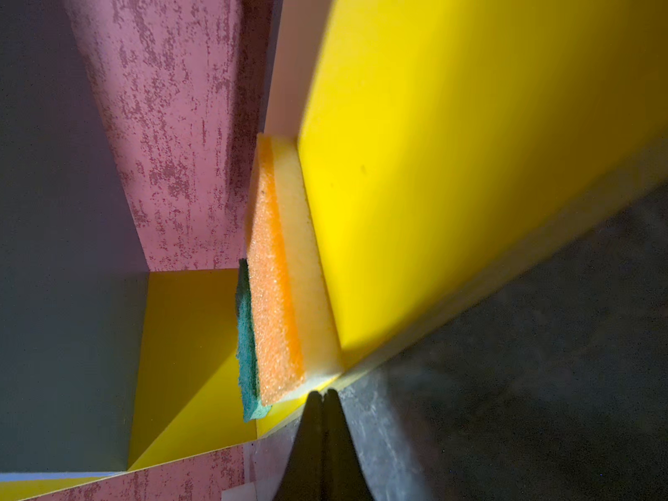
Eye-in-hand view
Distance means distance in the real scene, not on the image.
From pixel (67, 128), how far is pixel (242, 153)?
About 25.8cm

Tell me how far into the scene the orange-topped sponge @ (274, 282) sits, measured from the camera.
About 11.5cm

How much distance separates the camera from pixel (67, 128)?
About 15.9cm

